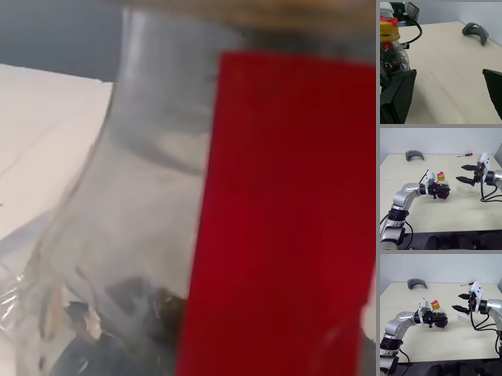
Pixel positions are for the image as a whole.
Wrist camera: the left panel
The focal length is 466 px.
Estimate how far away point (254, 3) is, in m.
0.115
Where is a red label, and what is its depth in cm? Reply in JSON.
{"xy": [288, 279], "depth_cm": 5.6}
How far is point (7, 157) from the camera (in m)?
0.437
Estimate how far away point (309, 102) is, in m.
0.053
